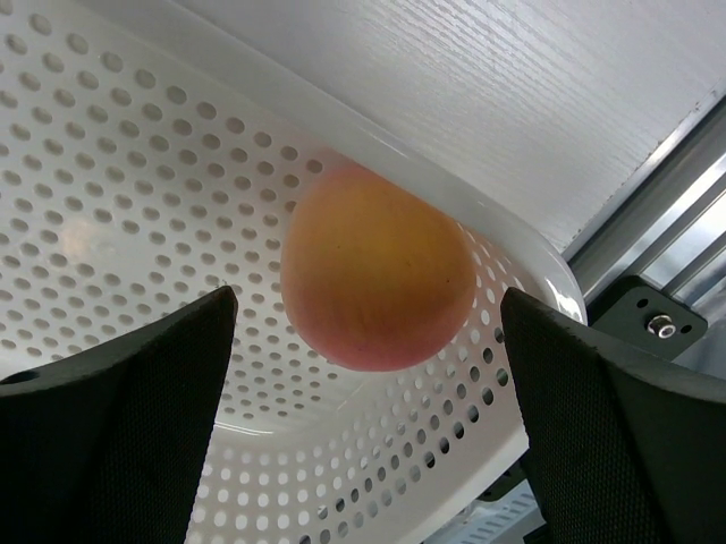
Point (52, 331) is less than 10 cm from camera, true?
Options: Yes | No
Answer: No
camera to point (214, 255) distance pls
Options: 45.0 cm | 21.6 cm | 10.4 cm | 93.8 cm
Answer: 21.6 cm
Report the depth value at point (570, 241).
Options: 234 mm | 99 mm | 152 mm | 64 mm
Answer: 234 mm
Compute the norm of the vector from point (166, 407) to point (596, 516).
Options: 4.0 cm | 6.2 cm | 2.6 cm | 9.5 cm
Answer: 9.5 cm
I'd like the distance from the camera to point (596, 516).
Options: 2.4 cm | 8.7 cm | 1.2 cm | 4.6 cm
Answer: 8.7 cm
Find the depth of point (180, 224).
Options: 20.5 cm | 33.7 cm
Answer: 20.5 cm
